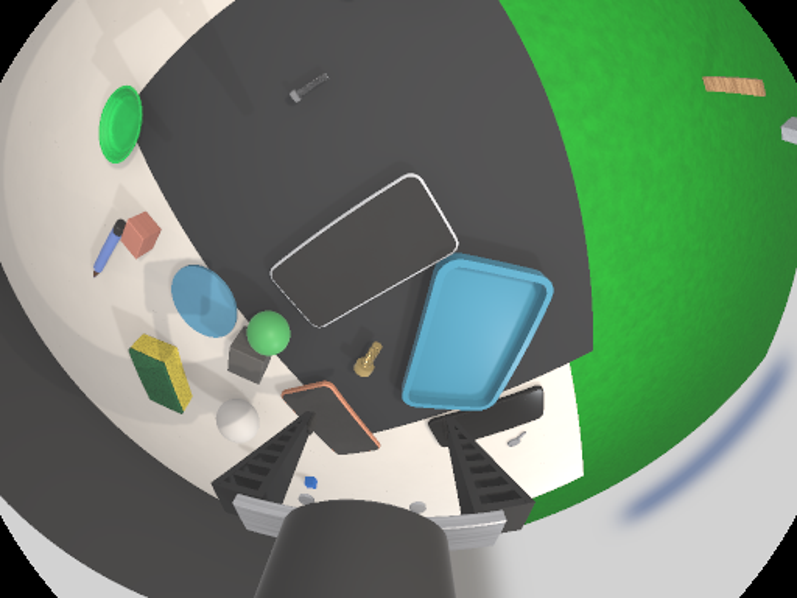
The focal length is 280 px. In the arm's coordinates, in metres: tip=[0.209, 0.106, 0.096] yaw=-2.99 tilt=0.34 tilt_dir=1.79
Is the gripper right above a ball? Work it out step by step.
Ball: at (268, 332)
Where the gripper would land: (384, 304)
Error right in the picture ≈ -0.101 m
Error up in the picture ≈ -0.008 m
Picture right, in the arm's axes = (cos(yaw), sin(yaw)) = (cos(-2.99), sin(-2.99)) = (-0.989, -0.151)
Picture up, in the arm's axes = (-sin(yaw), cos(yaw)) = (0.151, -0.989)
Move = error right * picture right + error up * picture up = -0.101 * (-0.989, -0.151) + (-0.008) * (0.151, -0.989) = (0.099, 0.023) m
Target = tip + move = (0.209, 0.106) + (0.099, 0.023) = (0.308, 0.129) m
Distance to move = sqrt(0.099^2 + 0.023^2) = 0.102 m
Lined up (within 0.02 m)? 0.102 >= 0.02, so no
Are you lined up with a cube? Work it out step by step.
Cube: at (246, 358)
Where the gripper would land: (384, 304)
Error right in the picture ≈ -0.135 m
Error up in the picture ≈ -0.040 m
Picture right, in the arm's axes = (cos(yaw), sin(yaw)) = (cos(-2.99), sin(-2.99)) = (-0.989, -0.151)
Picture up, in the arm's axes = (-sin(yaw), cos(yaw)) = (0.151, -0.989)
Move = error right * picture right + error up * picture up = -0.135 * (-0.989, -0.151) + (-0.040) * (0.151, -0.989) = (0.127, 0.060) m
Target = tip + move = (0.209, 0.106) + (0.127, 0.060) = (0.336, 0.166) m
Distance to move = sqrt(0.127^2 + 0.060^2) = 0.140 m
Lined up (within 0.02 m)? 0.140 >= 0.02, so no
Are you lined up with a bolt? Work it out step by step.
Bolt: at (366, 363)
Where the gripper would land: (384, 304)
Error right in the picture ≈ -0.018 m
Error up in the picture ≈ -0.061 m
Picture right, in the arm's axes = (cos(yaw), sin(yaw)) = (cos(-2.99), sin(-2.99)) = (-0.989, -0.151)
Picture up, in the arm's axes = (-sin(yaw), cos(yaw)) = (0.151, -0.989)
Move = error right * picture right + error up * picture up = -0.018 * (-0.989, -0.151) + (-0.061) * (0.151, -0.989) = (0.009, 0.063) m
Target = tip + move = (0.209, 0.106) + (0.009, 0.063) = (0.218, 0.169) m
Distance to move = sqrt(0.009^2 + 0.063^2) = 0.064 m
Lined up (within 0.02 m)? 0.064 >= 0.02, so no
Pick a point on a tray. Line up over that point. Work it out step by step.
Tray: at (473, 332)
Where the gripper would land: (384, 304)
Error right in the picture ≈ 0.089 m
Error up in the picture ≈ -0.029 m
Picture right, in the arm's axes = (cos(yaw), sin(yaw)) = (cos(-2.99), sin(-2.99)) = (-0.989, -0.151)
Picture up, in the arm's axes = (-sin(yaw), cos(yaw)) = (0.151, -0.989)
Move = error right * picture right + error up * picture up = 0.089 * (-0.989, -0.151) + (-0.029) * (0.151, -0.989) = (-0.092, 0.015) m
Target = tip + move = (0.209, 0.106) + (-0.092, 0.015) = (0.117, 0.121) m
Distance to move = sqrt((-0.092)^2 + 0.015^2) = 0.093 m
Lined up already (within 0.02 m)? 0.093 >= 0.02, so no
